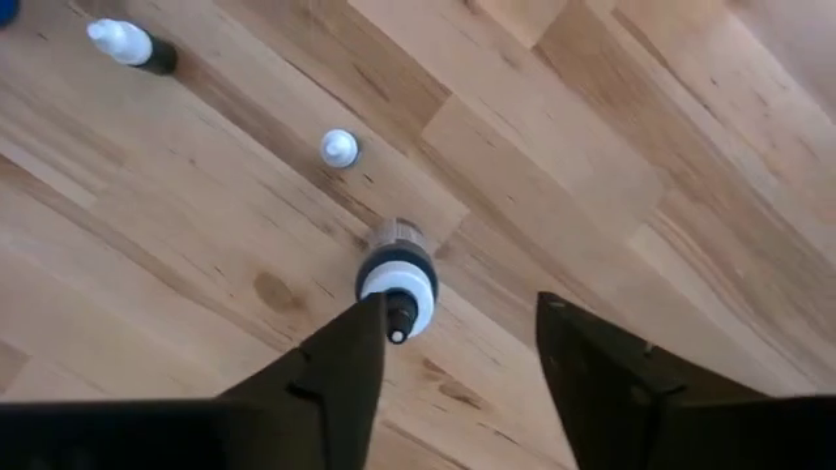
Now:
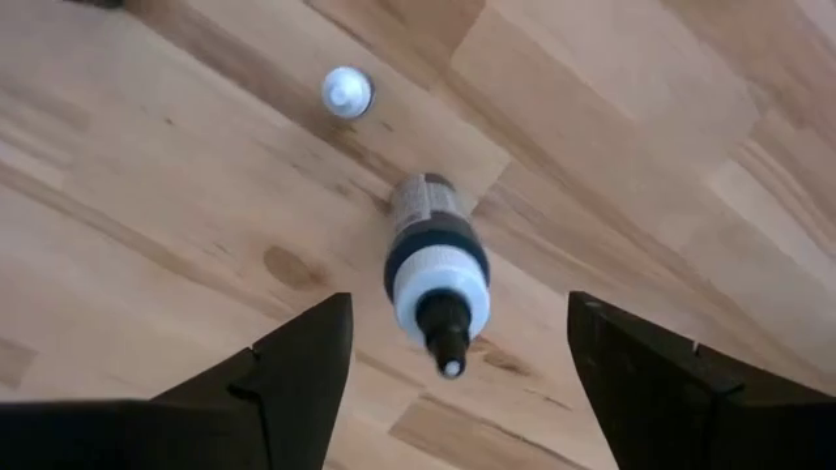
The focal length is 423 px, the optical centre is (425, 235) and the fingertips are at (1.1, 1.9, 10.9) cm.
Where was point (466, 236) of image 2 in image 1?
[423, 258]
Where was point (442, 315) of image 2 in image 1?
[396, 303]
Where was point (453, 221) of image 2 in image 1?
[414, 247]
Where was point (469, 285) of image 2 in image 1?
[421, 286]
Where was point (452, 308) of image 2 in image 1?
[404, 299]
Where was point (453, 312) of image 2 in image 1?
[404, 302]
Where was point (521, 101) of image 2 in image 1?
[478, 167]
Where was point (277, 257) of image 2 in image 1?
[266, 282]
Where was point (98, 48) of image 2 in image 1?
[145, 102]
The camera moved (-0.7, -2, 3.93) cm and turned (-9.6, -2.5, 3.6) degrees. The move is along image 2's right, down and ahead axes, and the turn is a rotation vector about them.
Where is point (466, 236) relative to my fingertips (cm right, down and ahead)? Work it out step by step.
Match in image 1: (423, 258)
Lens distortion: small
Without the rotation = (423, 258) rotated by (9.6, 2.5, -3.6) degrees = (441, 186)
Parallax in y = 186 − 236 = -50 px
Pixels from centre = 186 − 235 = -49 px
Depth = (focal length × move down − pixels from centre × move ahead) / parallax = (423 × (-2) − (-49) × 3.93) / (-50) = (-846 − (-192.57)) / (-50) = -653.43 / (-50) = 13.1 cm
Right of the camera = (x − centre x) × depth / focal length = (466 − 425) × 13.1 / 423 = 1.3 cm
Down from the camera = (y − centre y) × depth / focal length = (236 − 235) × 13.1 / 423 = 0.0 cm
Offset = (right, down, depth) − fingertips = (1.3, 0.0, 13.1) − (1.1, 1.9, 10.9) = (0.2, -1.9, 2.2) cm
Between the fingers? no
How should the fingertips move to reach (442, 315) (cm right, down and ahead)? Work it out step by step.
Match in image 1: (396, 303)
Lens distortion: small
Without the rotation = (396, 303) rotated by (9.6, 2.5, -3.6) degrees = (417, 233)
Parallax in y = 233 − 315 = -82 px
Pixels from centre = 233 − 235 = -2 px
Depth = (focal length × move down − pixels from centre × move ahead) / parallax = (423 × (-2) − (-2) × 3.93) / (-82) = (-846 − (-7.86)) / (-82) = -838.14 / (-82) = 10.2 cm
Right of the camera = (x − centre x) × depth / focal length = (442 − 425) × 10.2 / 423 = 0.4 cm
Down from the camera = (y − centre y) × depth / focal length = (315 − 235) × 10.2 / 423 = 1.9 cm
Offset = (right, down, depth) − fingertips = (0.4, 1.9, 10.2) − (1.1, 1.9, 10.9) = (-0.7, 0.0, -0.7) cm
Between the fingers? yes
